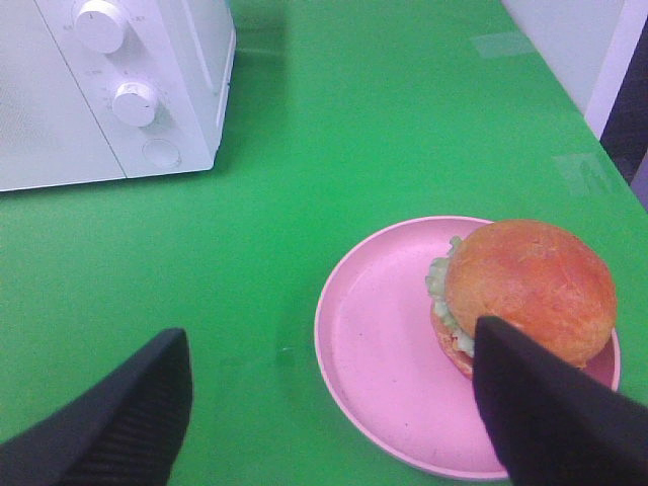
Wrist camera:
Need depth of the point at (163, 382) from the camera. Looks like 9.9 cm.
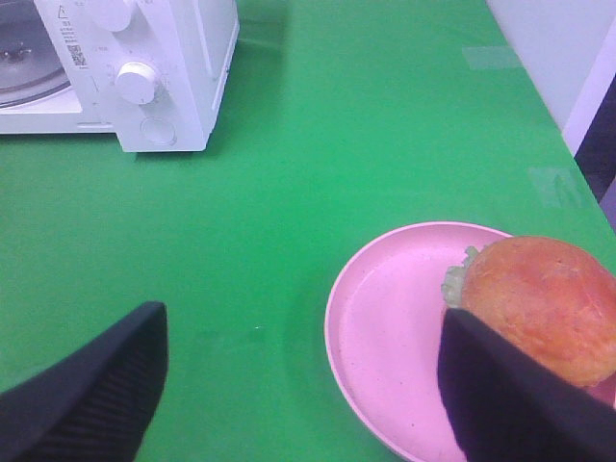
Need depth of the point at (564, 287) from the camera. Looks like 24.8 cm.
